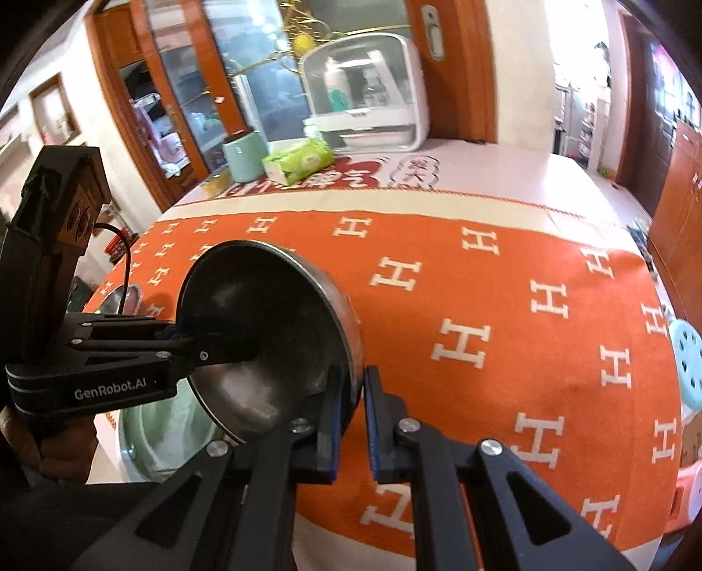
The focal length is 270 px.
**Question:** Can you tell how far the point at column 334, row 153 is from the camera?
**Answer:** approx. 23.1 inches

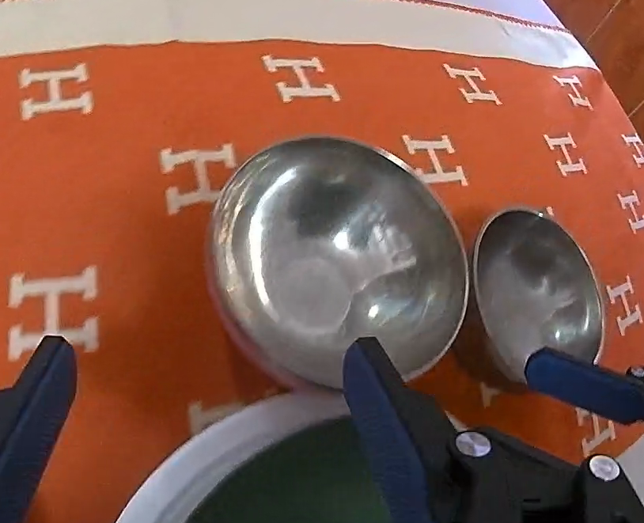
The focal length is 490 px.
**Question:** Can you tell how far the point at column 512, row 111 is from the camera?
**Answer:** approx. 16.4 inches

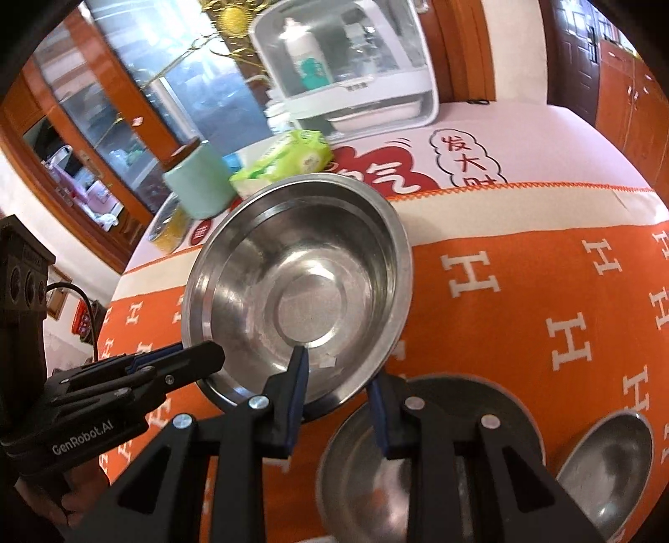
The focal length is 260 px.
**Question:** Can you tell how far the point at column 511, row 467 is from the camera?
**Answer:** approx. 1.9 inches

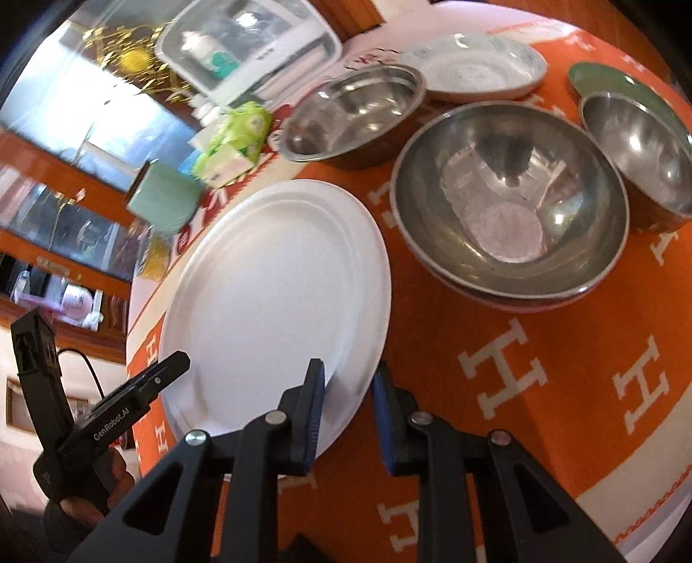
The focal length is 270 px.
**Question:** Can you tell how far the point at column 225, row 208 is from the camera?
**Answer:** approx. 13.3 inches

